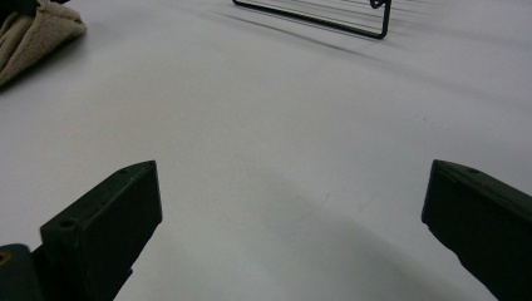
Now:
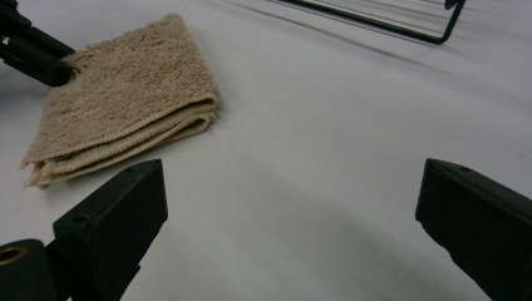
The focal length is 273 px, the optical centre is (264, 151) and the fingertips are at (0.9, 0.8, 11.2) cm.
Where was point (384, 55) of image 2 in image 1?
[334, 49]
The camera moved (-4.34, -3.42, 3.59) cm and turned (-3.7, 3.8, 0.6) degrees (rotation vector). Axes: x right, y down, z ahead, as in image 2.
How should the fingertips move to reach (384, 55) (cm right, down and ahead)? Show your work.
In image 1: (334, 49)
Lens distortion: small
With the camera's turn undone = (334, 49) rotated by (3.7, -3.8, -0.6) degrees = (315, 29)
Shift in x = 315 − 384 = -69 px
Pixels from centre = 315 − 264 = 51 px
Depth = (focal length × move right − pixels from centre × move ahead) ÷ shift = (273 × (-4.34) − 51 × 3.59) ÷ (-69) = (-1184.82 − 183.09) ÷ (-69) = -1367.91 ÷ (-69) = 19.8 cm
Right of the camera = (x − centre x) × depth ÷ focal length = (384 − 264) × 19.8 ÷ 273 = 8.7 cm
Down from the camera = (y − centre y) × depth ÷ focal length = (55 − 151) × 19.8 ÷ 273 = -7.0 cm
Offset = (right, down, depth) − fingertips = (8.7, -7.0, 19.8) − (0.9, 0.8, 11.2) = (7.8, -7.8, 8.6) cm
Between the fingers? no
